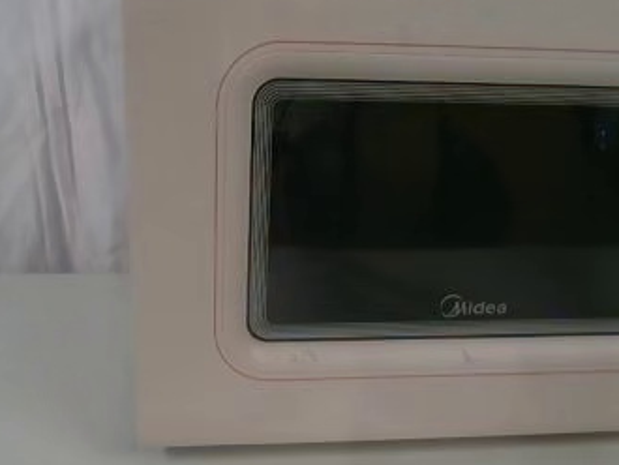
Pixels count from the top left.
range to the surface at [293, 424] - 37.5 cm
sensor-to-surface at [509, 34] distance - 32.4 cm
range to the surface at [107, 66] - 64.0 cm
